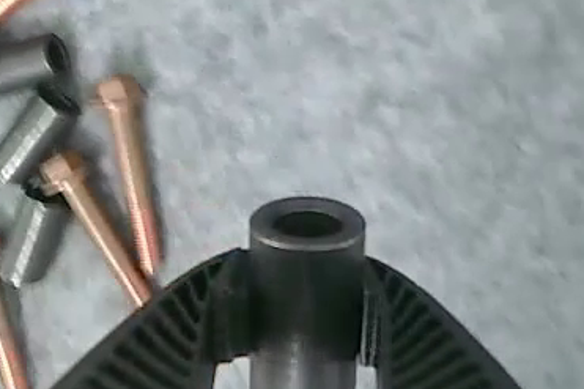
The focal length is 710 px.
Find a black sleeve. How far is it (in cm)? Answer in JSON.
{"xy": [307, 323], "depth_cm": 12.1}
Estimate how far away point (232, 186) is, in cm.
26.4
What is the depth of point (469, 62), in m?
0.25
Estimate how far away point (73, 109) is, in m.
0.26
